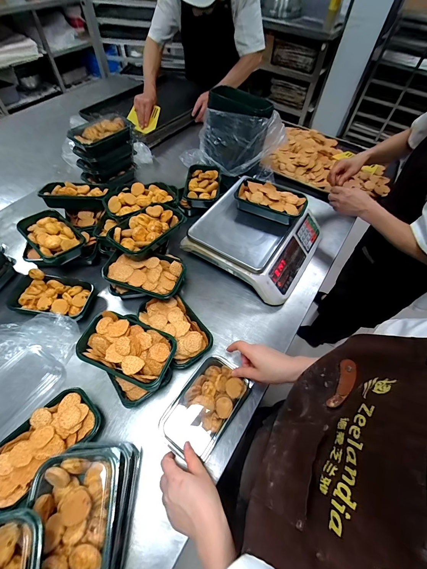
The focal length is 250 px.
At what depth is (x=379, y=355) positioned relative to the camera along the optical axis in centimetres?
28.7

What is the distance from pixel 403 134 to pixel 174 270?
0.766m

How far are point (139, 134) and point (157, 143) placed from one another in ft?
0.248

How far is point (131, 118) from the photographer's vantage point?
3.688ft

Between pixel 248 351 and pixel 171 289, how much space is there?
0.229 meters

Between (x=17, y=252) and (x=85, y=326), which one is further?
(x=17, y=252)

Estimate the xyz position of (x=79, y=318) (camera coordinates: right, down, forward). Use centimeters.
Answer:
(-33.0, 8.4, 62.2)

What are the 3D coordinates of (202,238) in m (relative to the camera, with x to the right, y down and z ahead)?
(-0.029, -0.118, 0.655)

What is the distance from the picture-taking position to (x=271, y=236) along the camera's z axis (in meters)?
0.668

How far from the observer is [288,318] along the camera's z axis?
2.146 feet

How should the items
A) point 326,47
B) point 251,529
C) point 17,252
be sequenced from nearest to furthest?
1. point 251,529
2. point 17,252
3. point 326,47

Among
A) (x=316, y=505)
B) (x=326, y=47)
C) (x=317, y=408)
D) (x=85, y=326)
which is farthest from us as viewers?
(x=326, y=47)

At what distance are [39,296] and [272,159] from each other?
0.918m

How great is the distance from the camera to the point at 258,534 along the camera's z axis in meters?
0.252

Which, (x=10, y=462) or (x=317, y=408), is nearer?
(x=317, y=408)

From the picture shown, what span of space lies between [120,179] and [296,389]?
0.903 metres

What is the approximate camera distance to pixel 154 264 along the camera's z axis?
616 millimetres

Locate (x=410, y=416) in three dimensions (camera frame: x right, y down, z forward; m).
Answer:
(0.163, 0.109, 0.209)

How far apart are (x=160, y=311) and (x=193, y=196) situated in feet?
1.326

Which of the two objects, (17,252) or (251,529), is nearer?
(251,529)

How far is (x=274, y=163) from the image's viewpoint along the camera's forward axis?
0.983 meters

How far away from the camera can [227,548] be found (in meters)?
0.321

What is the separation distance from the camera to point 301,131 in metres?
1.091
